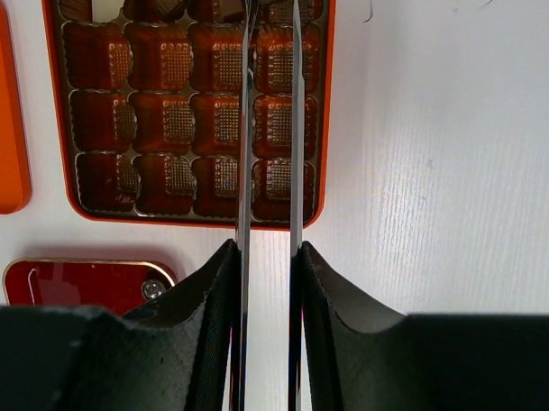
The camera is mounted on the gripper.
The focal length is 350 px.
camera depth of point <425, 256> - 11.6 inches
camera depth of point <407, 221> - 11.3 inches
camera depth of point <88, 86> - 9.5 inches
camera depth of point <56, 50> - 8.9 inches
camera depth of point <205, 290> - 3.6 inches
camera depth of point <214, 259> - 4.7 inches
